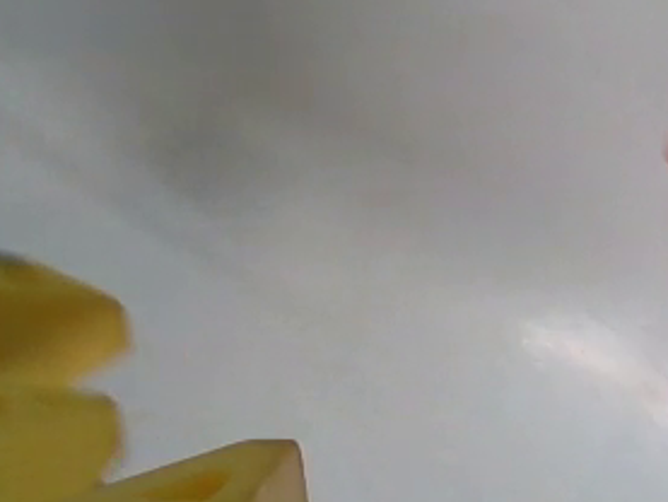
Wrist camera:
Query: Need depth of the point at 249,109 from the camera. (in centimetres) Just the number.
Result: 32.9
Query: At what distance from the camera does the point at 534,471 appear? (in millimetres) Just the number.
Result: 274
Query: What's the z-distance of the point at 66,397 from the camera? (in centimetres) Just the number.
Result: 21.6
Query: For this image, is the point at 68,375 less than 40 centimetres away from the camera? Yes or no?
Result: yes
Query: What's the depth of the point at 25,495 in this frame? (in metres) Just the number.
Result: 0.203
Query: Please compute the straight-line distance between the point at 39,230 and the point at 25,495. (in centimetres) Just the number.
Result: 24.0
